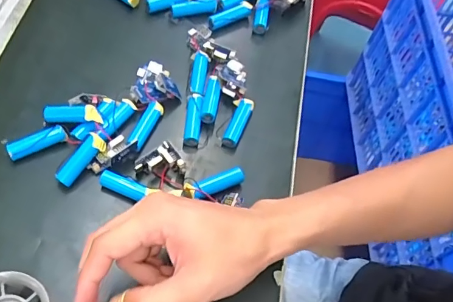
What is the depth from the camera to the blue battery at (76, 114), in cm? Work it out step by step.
Opposite edges: (42, 114), (100, 114)
True span across the view ≈ 5.1 cm
Apparent span = 100 − 42 = 58 px
Focal length ≈ 420 px
Distance = focal length × true span / apparent span = 420 × 5.1 / 58 = 36.9 cm
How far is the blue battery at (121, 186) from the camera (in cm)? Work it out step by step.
Opposite edges: (99, 175), (145, 196)
True span across the view ≈ 4.3 cm
Apparent span = √((145 − 99)² + (196 − 175)²) = 51 px
Distance = focal length × true span / apparent span = 420 × 4.3 / 51 = 35.4 cm
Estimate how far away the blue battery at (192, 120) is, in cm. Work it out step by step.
Opposite edges: (196, 94), (190, 147)
True span across the view ≈ 5.0 cm
Apparent span = √((196 − 190)² + (147 − 94)²) = 53 px
Distance = focal length × true span / apparent span = 420 × 5.0 / 53 = 39.6 cm
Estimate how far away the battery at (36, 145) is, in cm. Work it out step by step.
Opposite edges: (6, 153), (65, 130)
True span across the view ≈ 5.6 cm
Apparent span = √((65 − 6)² + (153 − 130)²) = 63 px
Distance = focal length × true span / apparent span = 420 × 5.6 / 63 = 37.3 cm
